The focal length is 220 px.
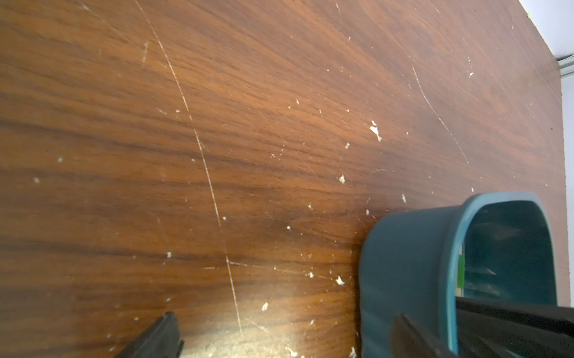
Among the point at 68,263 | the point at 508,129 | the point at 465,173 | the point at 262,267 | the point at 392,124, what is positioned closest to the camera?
the point at 68,263

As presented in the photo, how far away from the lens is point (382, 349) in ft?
0.432

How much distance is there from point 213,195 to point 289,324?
8.4 cm

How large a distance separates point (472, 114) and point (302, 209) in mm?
277

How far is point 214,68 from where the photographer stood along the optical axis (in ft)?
0.400

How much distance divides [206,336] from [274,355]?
0.042 m

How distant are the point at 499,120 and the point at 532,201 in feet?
0.758

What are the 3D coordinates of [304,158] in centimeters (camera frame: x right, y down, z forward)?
(1.1, -1.2, 14.6)

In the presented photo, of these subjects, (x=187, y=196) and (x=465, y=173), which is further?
(x=465, y=173)

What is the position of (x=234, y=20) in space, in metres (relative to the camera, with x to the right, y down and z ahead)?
(-0.030, -0.084, 0.130)

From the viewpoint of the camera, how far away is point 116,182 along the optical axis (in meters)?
0.095

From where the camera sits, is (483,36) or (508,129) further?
(508,129)

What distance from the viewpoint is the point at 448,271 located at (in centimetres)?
9.0

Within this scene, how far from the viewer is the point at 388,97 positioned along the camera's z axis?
197mm

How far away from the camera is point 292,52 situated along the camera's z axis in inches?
5.88

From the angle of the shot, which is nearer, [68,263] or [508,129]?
[68,263]

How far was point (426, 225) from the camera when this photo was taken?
11.0 centimetres

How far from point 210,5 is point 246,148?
2.95 inches

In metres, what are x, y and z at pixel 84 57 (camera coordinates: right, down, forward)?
(-0.085, -0.048, 0.094)

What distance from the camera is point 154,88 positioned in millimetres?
106

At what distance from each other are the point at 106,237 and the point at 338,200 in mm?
130

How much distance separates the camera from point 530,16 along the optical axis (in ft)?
1.470

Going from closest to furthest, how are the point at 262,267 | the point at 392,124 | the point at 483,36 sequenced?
the point at 262,267 < the point at 392,124 < the point at 483,36
